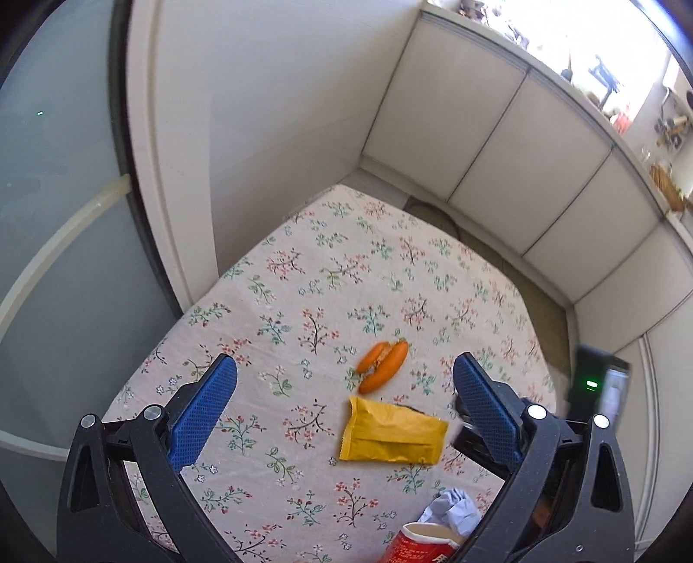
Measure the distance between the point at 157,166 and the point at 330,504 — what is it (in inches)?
13.86

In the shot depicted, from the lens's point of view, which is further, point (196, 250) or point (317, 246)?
point (317, 246)

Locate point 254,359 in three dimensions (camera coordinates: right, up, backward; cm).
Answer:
(-10.3, -8.5, -27.8)

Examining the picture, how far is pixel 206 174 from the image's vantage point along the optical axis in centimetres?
21.9

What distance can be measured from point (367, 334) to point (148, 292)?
27.5 cm

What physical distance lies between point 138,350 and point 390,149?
3.309 feet

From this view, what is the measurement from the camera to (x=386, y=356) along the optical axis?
31.3 cm

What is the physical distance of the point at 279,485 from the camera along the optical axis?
20.9cm

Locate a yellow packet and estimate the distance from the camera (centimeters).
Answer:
(392, 435), 25.7 centimeters

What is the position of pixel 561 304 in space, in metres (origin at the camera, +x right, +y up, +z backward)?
(1.037, -0.104, -0.981)

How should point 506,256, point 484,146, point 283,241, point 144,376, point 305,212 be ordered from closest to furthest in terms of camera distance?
point 144,376, point 283,241, point 305,212, point 484,146, point 506,256

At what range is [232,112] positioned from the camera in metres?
0.316

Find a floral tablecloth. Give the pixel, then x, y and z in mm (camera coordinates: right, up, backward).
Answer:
(381, 277), at (53, 8, -397)

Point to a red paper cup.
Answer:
[422, 546]

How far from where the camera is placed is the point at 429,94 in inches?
28.18

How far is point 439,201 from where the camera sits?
100.1 cm

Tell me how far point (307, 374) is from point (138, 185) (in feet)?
0.834

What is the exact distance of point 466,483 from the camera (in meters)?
0.251

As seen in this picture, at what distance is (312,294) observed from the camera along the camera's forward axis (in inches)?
13.85

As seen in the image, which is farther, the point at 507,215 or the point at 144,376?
the point at 507,215

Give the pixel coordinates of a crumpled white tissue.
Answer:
[453,511]
